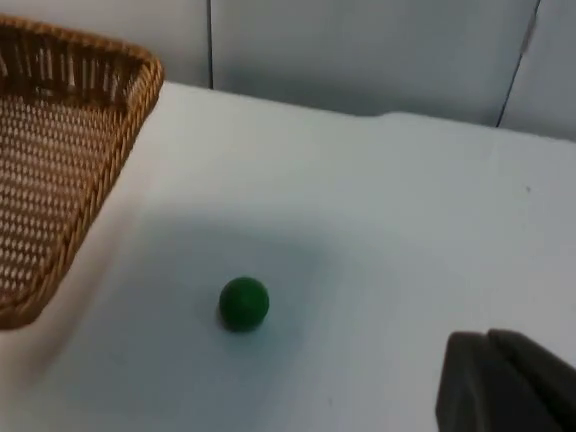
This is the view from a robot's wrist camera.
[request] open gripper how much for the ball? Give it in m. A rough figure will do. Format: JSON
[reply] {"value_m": 0.04}
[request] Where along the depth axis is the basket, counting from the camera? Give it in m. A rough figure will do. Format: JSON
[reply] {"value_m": 0.59}
